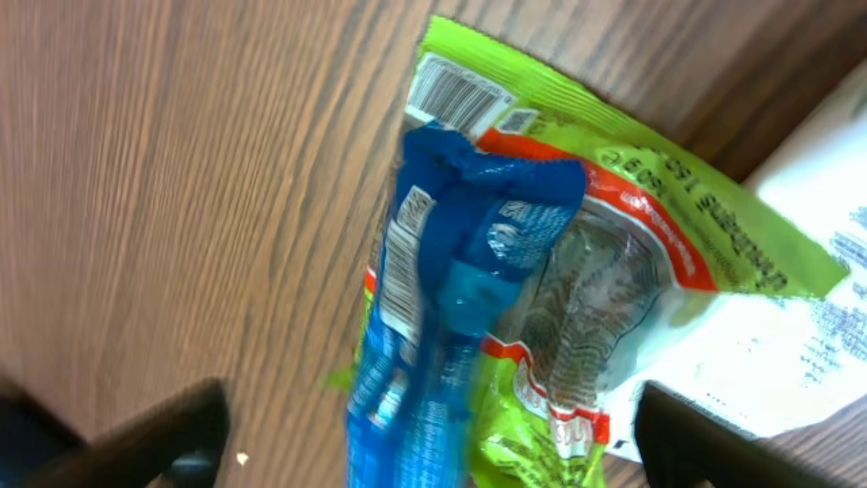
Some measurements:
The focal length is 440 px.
[request] Robot, is the packet at pixel (672,239) under 0.2 m from your finger tips? Answer yes or no.
[reply] Yes
